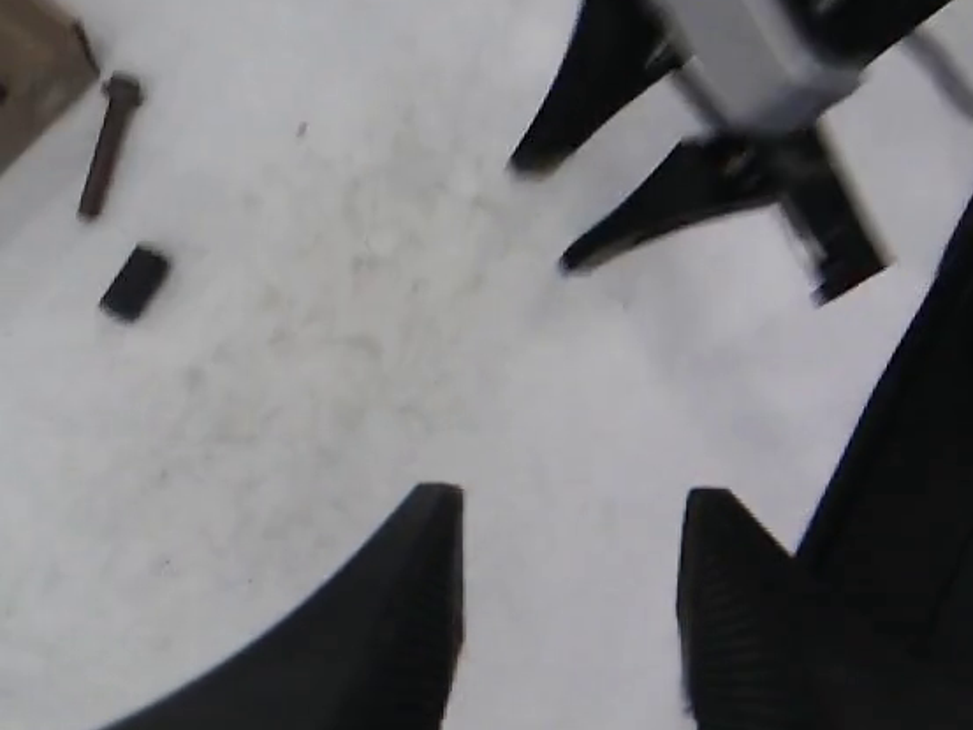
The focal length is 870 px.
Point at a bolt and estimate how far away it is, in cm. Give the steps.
Pixel: (108, 146)
Edges: (97, 216), (126, 74)
Apparent size = √((126 − 97)² + (216 − 74)²) = 145 px
Physical size ≈ 7.4 cm
Distance = focal length × physical size / apparent size = 870 × 7.4 / 145 = 44.4 cm
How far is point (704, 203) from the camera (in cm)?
27.7
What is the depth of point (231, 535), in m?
0.398
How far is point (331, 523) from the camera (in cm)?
40.6
